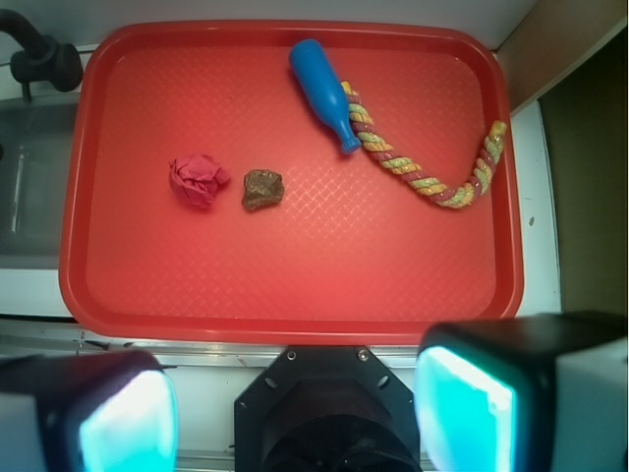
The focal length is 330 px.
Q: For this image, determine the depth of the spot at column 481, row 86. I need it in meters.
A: 0.30 meters.
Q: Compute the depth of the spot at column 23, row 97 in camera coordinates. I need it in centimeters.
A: 30 centimeters.
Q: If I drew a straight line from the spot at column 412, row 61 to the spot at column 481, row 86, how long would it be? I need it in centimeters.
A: 7 centimeters.
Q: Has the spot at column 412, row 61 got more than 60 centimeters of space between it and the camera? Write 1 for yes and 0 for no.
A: 0
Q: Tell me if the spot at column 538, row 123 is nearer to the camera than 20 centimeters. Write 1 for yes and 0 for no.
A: 0
